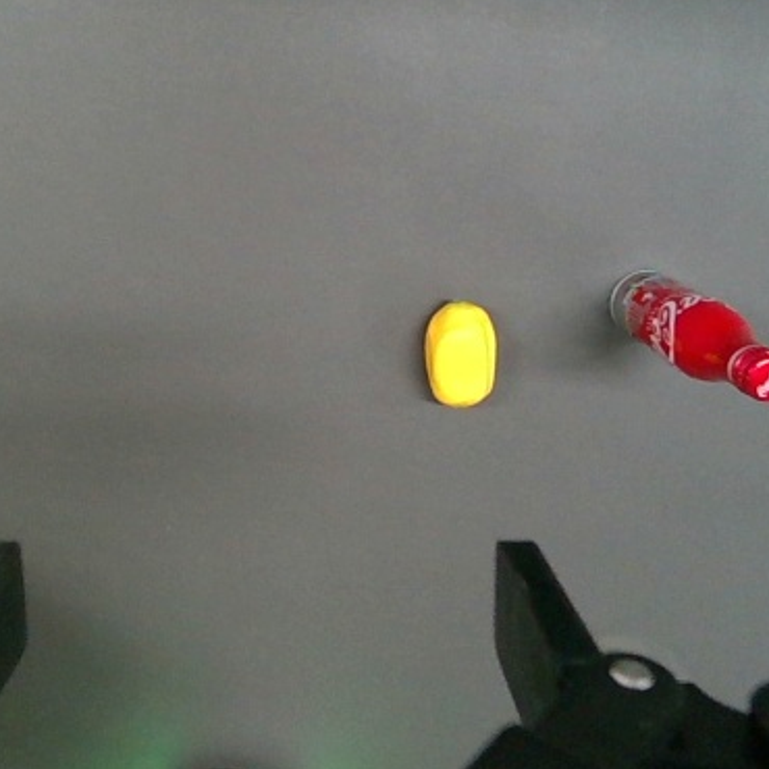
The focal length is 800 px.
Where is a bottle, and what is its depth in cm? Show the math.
Position in the image: (695, 331)
Edge pixels: (686, 373), (720, 304)
Size in the image = √((720 - 686)² + (373 - 304)²) = 77 px
True size ≈ 4.8 cm
Depth = focal length · true size / size in the image = 800 · 4.8 / 77 = 49.9 cm
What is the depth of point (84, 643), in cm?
67.7
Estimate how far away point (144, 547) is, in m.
0.66
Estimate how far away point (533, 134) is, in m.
0.59
